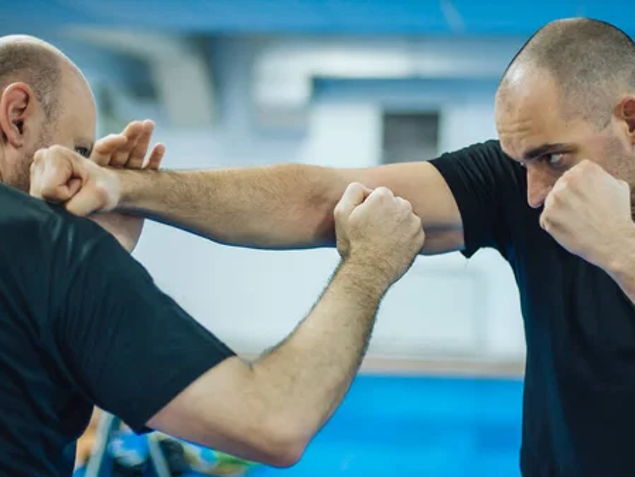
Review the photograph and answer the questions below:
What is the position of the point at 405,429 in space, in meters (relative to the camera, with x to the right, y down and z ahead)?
(0.51, 1.11, 4.74)

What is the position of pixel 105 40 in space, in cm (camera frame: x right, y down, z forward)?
(-151, -141, 586)

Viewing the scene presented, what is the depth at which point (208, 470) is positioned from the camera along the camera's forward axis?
4.13 meters

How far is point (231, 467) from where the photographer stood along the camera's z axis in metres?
4.12

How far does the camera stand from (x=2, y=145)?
4.18 ft

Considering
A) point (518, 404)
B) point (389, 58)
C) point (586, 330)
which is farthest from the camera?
point (389, 58)

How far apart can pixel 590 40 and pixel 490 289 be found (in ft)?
17.3

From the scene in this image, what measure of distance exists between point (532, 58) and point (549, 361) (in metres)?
0.56

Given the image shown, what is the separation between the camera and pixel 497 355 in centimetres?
592

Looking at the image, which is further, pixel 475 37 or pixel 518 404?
pixel 475 37

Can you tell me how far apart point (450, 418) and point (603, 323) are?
3.52m

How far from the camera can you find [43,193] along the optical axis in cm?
118

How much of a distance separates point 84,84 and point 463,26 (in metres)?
4.52

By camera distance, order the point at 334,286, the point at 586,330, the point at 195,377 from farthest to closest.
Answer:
1. the point at 586,330
2. the point at 334,286
3. the point at 195,377

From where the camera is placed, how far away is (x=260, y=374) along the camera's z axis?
108 cm

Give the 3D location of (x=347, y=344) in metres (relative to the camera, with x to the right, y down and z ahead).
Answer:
(0.04, 0.15, 1.15)

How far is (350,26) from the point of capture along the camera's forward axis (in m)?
5.58

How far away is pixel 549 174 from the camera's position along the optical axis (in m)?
1.46

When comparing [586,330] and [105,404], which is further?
[586,330]

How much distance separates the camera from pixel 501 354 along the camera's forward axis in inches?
250

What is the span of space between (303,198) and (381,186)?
0.16 m

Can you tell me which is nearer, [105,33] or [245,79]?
[105,33]

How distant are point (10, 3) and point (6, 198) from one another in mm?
4530
